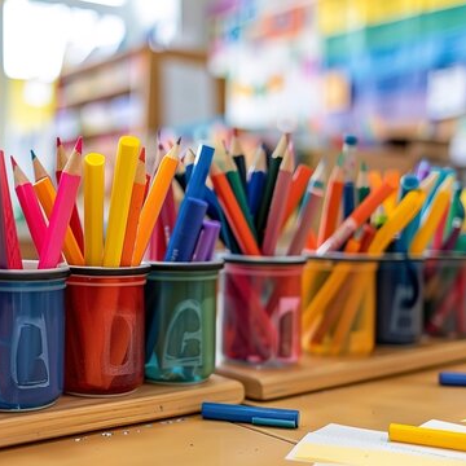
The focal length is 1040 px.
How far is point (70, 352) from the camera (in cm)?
75.4
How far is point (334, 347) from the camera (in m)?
0.92
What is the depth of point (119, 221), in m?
0.75
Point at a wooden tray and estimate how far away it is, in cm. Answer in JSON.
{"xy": [348, 366], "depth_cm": 87.5}
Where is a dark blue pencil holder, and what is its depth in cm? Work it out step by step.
Pixel: (17, 338)
Edges: (12, 410), (26, 263)
Size in the image = sqrt((26 - 12)^2 + (410 - 263)^2) = 148 px
Physical size: about 10.1 cm
Depth = focal length * physical size / size in the image = 1040 * 10.1 / 148 = 71.0 cm
